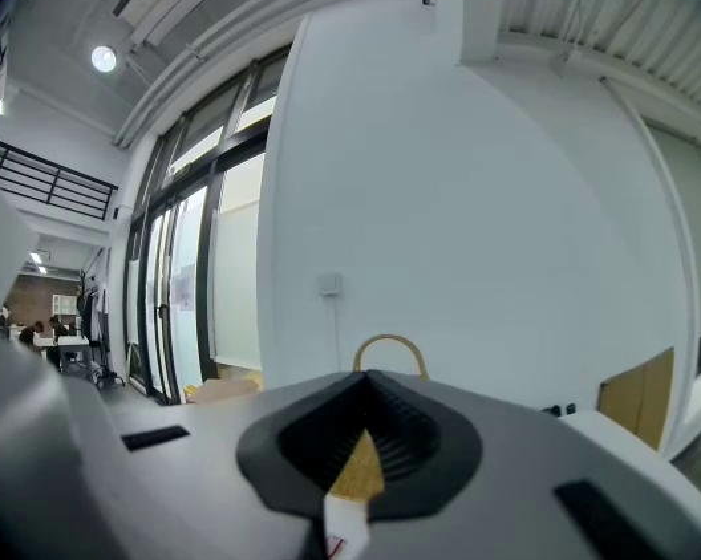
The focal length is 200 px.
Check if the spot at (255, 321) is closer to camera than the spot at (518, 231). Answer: No
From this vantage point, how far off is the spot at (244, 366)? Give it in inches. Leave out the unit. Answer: 51.5
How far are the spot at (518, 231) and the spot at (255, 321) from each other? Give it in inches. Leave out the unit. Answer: 59.2
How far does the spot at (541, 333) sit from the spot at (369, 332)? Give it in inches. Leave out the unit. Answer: 24.3
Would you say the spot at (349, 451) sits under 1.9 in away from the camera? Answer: No
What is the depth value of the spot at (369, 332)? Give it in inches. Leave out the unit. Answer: 28.3
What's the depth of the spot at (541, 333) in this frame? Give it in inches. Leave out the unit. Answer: 20.0
